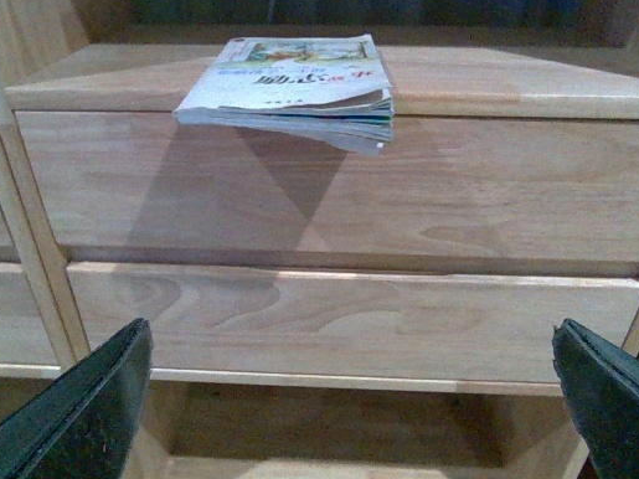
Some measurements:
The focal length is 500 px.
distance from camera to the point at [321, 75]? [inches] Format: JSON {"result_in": 14.2}
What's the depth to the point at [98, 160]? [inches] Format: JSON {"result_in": 15.9}
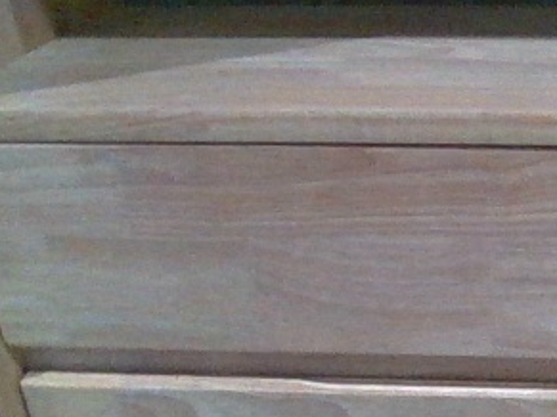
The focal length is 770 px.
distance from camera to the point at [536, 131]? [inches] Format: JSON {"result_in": 14.4}
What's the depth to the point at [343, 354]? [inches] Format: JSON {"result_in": 17.9}
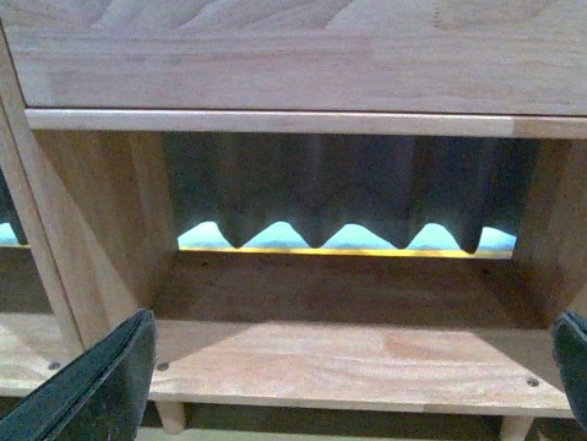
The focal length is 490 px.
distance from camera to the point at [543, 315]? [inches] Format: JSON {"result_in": 26.7}
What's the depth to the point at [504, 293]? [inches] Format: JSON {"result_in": 29.1}
